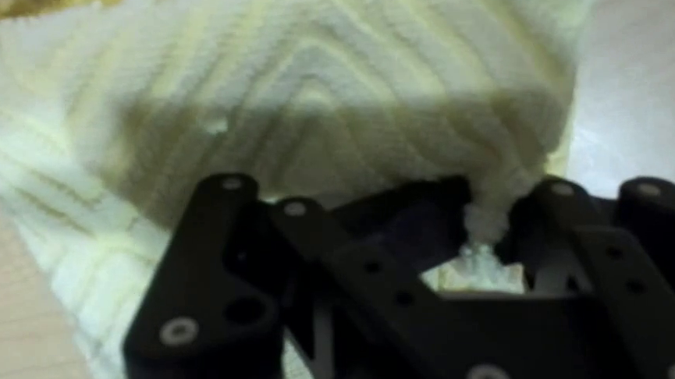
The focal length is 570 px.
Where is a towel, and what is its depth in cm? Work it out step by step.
Position in the image: (349, 71)
Endpoints: (0, 203), (570, 108)
Size in the image = √((570 - 0)² + (203 - 108)²) = 578 px
Physical size ≈ 13.8 cm
Distance = focal length × physical size / size in the image = 570 × 13.8 / 578 = 13.6 cm
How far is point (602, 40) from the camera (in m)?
0.168
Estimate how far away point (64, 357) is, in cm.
21.7
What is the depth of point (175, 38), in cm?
13.0
